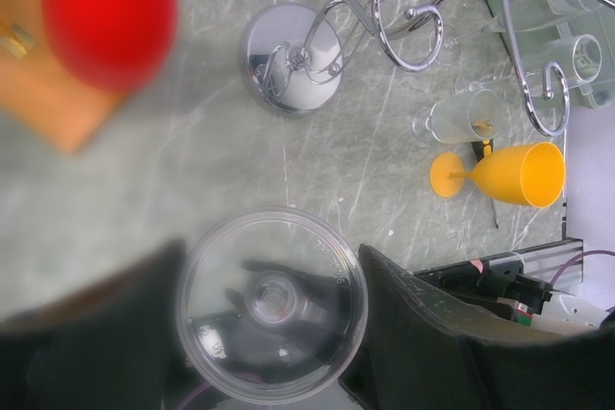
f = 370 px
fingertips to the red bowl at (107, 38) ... 6.3 inches
